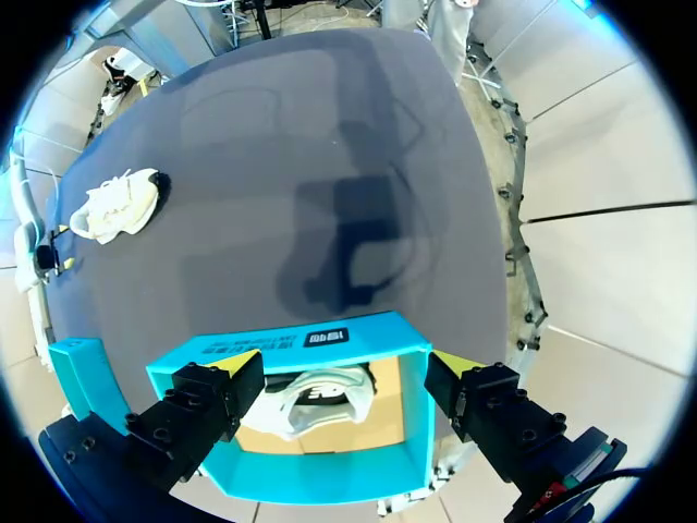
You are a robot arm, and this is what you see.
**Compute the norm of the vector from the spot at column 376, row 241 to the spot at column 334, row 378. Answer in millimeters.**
Approximately 208 millimeters.

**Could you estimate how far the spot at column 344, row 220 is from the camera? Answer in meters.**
About 0.348 meters from the camera.

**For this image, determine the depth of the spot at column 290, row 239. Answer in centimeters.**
It's 34.5 centimeters away.

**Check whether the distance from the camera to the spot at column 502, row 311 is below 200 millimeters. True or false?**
false

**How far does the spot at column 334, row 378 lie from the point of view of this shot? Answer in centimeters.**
I'd say 26.9 centimeters.

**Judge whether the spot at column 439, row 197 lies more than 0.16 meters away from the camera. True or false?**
true

